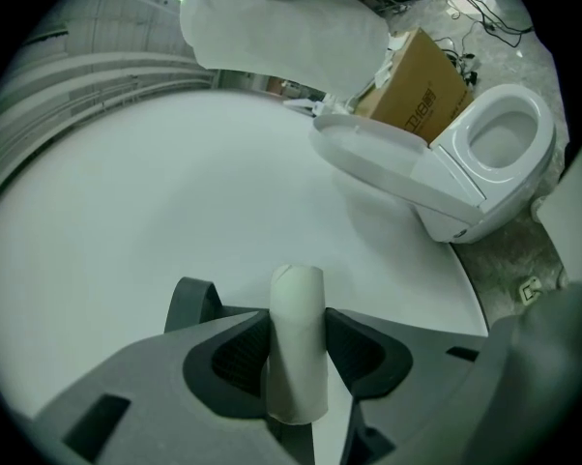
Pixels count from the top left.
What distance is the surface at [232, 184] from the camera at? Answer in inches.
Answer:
about 11.0in
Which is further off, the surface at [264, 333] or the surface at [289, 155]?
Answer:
the surface at [289, 155]
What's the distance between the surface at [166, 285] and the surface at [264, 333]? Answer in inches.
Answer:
about 5.7in
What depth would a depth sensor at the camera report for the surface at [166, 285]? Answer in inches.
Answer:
about 5.5in
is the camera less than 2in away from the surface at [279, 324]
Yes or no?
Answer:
no
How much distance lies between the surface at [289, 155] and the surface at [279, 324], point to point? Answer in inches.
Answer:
about 17.4in
